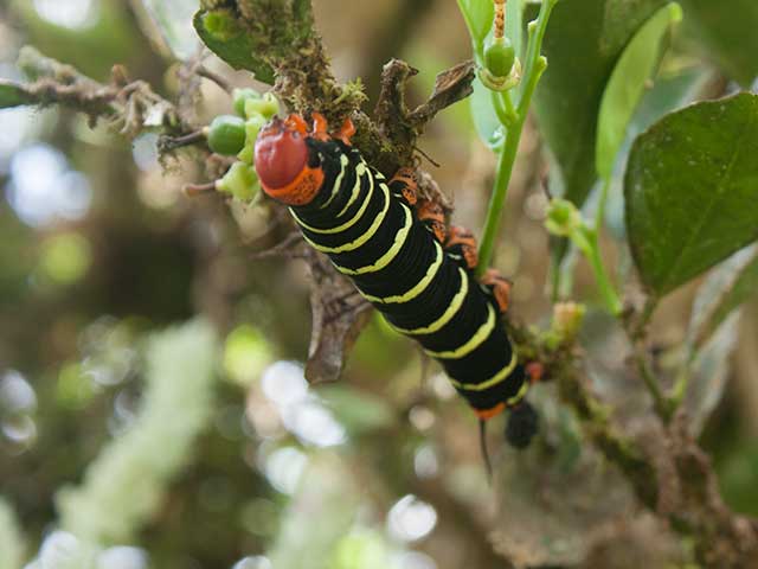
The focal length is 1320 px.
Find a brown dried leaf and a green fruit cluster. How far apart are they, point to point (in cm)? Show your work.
Brown dried leaf: pixel (332, 319), depth ≈ 34.8 cm
Green fruit cluster: pixel (242, 140), depth ≈ 31.7 cm
Difference in the image plane ≈ 4.8 cm
Depth difference = 34.8 - 31.7 = 3.1 cm
Total distance = √(difference in the image plane² + depth difference²) = √(4.8² + 3.1²) = 5.7 cm
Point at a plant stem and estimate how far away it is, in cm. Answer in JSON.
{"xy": [499, 196], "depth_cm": 34.0}
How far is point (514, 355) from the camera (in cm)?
37.4
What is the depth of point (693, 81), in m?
0.465
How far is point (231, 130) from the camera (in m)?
0.314
